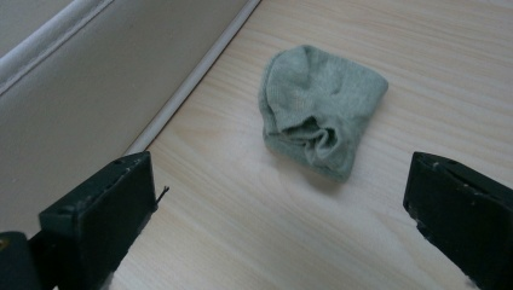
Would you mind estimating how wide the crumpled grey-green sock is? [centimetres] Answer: It's about 7.7 cm across.
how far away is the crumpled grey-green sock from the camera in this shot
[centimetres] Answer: Close to 16.1 cm.
